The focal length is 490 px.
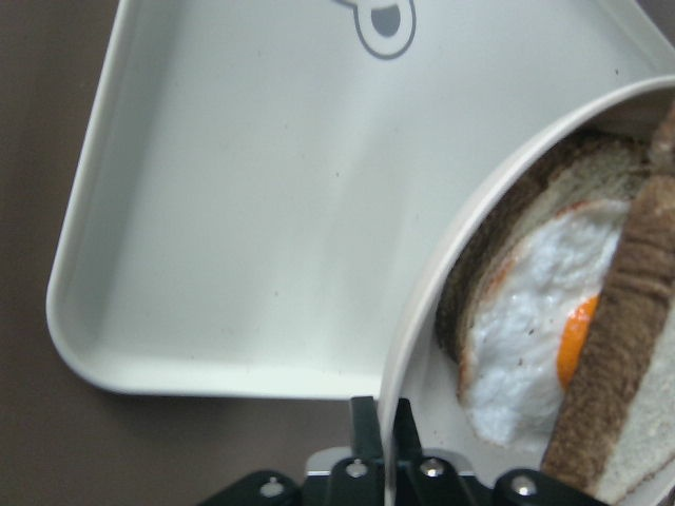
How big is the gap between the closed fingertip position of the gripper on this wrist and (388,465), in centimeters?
2.5

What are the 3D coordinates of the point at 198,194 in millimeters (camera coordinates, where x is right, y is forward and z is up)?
(-55, 191, 24)

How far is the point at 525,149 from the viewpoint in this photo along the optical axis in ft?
0.496

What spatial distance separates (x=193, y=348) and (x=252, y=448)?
2.46 inches

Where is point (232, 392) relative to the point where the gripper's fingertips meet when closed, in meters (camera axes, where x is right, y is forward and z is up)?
(-0.058, 0.047, -0.001)

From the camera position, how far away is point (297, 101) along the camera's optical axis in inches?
8.18

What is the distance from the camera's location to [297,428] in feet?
0.795

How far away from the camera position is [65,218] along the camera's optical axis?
0.537ft

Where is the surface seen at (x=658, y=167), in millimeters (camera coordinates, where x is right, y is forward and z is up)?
(96, 147, 27)

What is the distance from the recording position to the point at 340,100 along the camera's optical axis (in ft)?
0.719

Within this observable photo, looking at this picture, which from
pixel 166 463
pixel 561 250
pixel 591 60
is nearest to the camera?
pixel 561 250

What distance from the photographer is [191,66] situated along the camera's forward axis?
0.181 metres

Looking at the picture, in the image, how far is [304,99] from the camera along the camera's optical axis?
0.209 meters

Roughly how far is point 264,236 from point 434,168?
0.103 metres

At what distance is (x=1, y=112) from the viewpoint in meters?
0.153

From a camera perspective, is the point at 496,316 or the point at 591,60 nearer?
the point at 496,316

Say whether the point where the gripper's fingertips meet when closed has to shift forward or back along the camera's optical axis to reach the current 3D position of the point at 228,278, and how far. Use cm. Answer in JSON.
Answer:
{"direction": "forward", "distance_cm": 4.4}

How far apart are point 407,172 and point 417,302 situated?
0.121 meters

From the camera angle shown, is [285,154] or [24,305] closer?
[24,305]

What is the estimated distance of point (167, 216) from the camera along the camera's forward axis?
0.609 feet

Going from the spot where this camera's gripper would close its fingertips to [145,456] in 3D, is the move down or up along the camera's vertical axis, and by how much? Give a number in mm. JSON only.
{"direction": "down", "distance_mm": 25}

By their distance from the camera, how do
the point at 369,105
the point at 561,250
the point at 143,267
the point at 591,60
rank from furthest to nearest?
the point at 591,60 → the point at 369,105 → the point at 143,267 → the point at 561,250

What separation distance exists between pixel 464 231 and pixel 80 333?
0.450 ft

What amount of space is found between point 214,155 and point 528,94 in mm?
198

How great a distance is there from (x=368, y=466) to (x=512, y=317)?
71 mm

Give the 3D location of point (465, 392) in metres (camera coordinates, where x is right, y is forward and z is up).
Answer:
(0.043, 0.167, -0.047)
